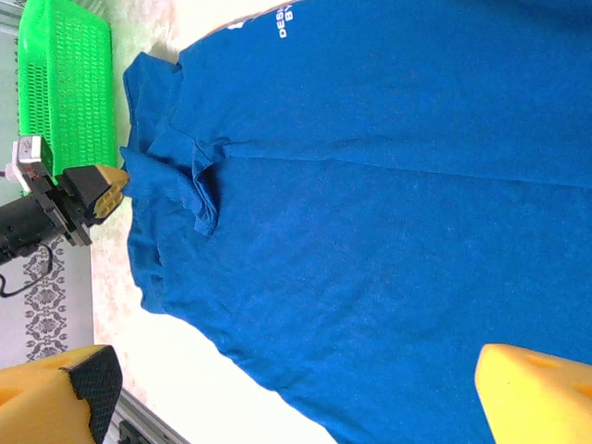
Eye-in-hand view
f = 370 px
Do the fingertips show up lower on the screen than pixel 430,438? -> no
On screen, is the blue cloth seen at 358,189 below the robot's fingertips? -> no
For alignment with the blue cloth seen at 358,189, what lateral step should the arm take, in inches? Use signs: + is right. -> 1.8
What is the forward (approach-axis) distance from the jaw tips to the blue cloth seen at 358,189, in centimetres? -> 18.0
